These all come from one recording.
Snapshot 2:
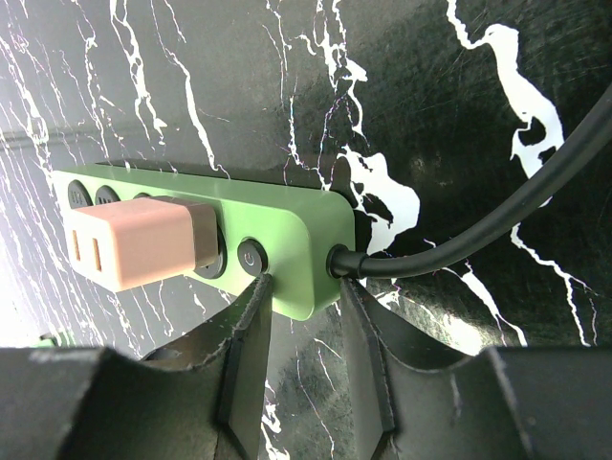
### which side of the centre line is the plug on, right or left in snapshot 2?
left

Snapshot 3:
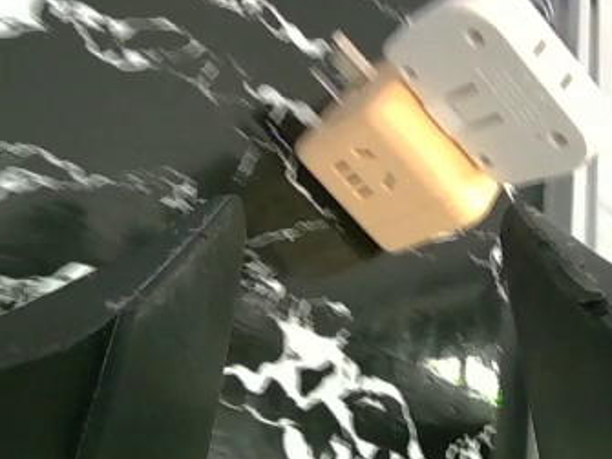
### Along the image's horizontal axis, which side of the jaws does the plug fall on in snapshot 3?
right

